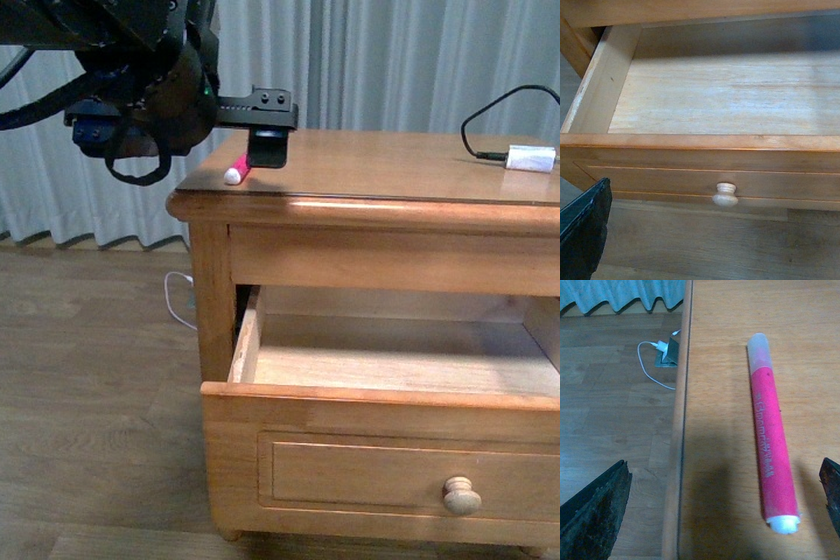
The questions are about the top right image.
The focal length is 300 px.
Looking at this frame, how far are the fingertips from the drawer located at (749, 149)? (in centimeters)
Around 13.2 cm to the drawer located at (749, 149).
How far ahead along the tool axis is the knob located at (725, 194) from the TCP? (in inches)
Approx. 5.3 in.
